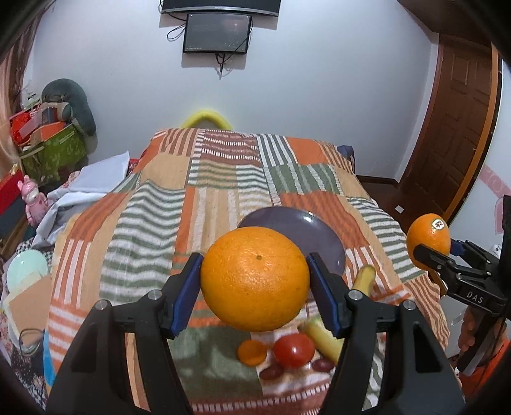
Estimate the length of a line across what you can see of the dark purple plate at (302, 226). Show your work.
Physical size: about 18.5 cm
Edges: (255, 210), (345, 254)
Apparent size = sqrt((345 - 255)^2 + (254 - 210)^2) = 100 px
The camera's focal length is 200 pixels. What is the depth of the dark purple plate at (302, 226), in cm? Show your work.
Distance from the camera = focal length * physical size / apparent size = 200 * 18.5 / 100 = 37.0 cm
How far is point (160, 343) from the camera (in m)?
0.045
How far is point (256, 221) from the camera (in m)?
0.352
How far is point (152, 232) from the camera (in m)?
0.296
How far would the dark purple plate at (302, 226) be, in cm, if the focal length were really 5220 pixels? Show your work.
Distance from the camera = focal length * physical size / apparent size = 5220 * 18.5 / 100 = 965.7 cm
